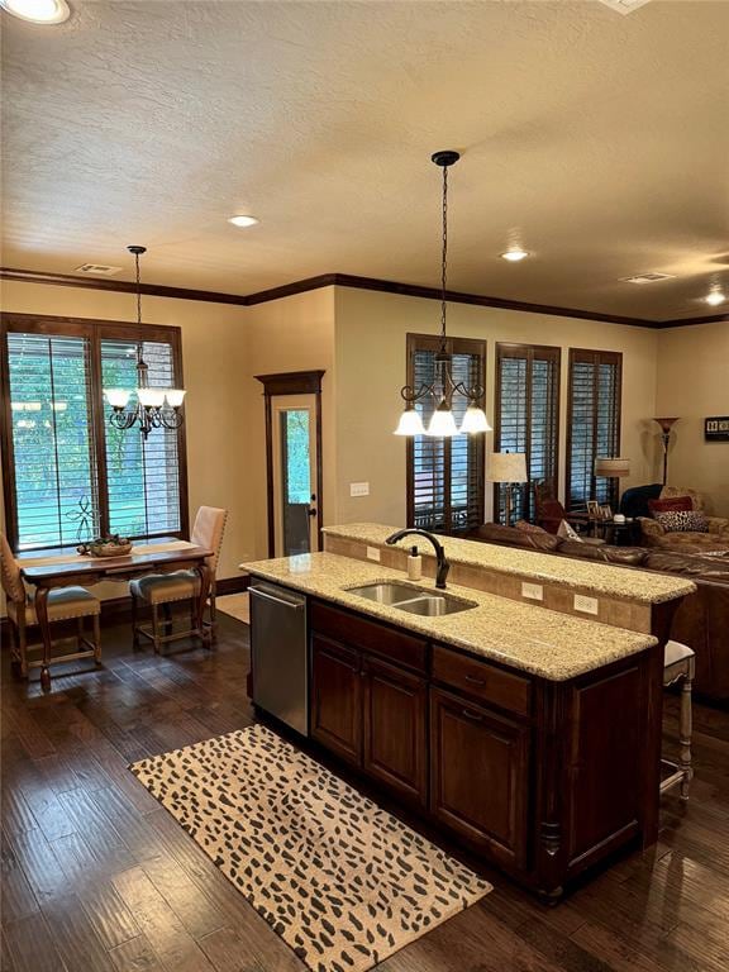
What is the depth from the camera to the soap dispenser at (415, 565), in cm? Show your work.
Opposite edges: (414, 545), (414, 580)
Real span across the view ≈ 19.6 cm
Span in the image = 580 - 545 = 35 px
Focal length ≈ 660 px
Depth = focal length · real span / span in the image = 660 · 19.6 / 35 = 369.6 cm
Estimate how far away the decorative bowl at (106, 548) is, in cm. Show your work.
Opposite edges: (86, 551), (132, 547)
Real span across the view ≈ 36.7 cm
Span in the image = √((132 - 86)² + (551 - 547)²) = 46 px
Depth = focal length · real span / span in the image = 660 · 36.7 / 46 = 526.6 cm
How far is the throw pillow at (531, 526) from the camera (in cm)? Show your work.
Opposite edges: (516, 521), (546, 533)
Real span across the view ≈ 28.1 cm
Span in the image = √((546 - 516)² + (533 - 521)²) = 32 px
Depth = focal length · real span / span in the image = 660 · 28.1 / 32 = 579.6 cm
